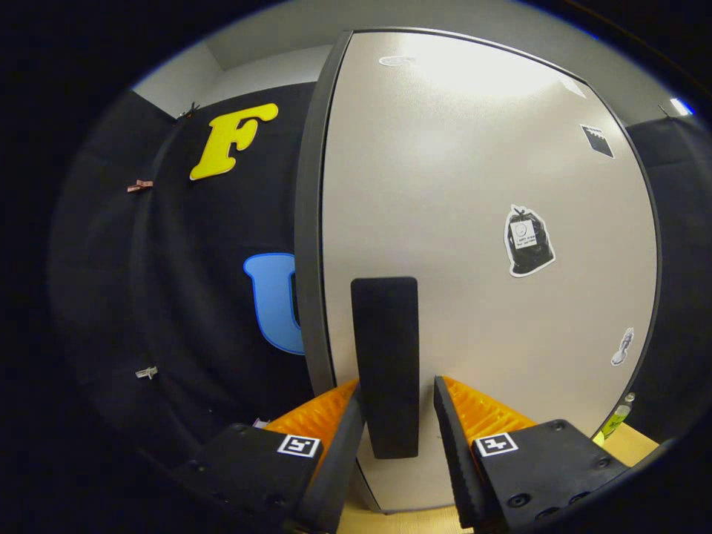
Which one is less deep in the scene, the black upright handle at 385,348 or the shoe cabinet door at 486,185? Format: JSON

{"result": "black upright handle"}

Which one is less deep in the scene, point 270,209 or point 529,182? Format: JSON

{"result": "point 529,182"}

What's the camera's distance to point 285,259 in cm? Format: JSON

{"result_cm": 59.5}

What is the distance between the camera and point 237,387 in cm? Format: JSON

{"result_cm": 57.7}

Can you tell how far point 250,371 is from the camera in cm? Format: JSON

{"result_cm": 58.5}

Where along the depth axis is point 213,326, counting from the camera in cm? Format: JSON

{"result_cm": 58.3}

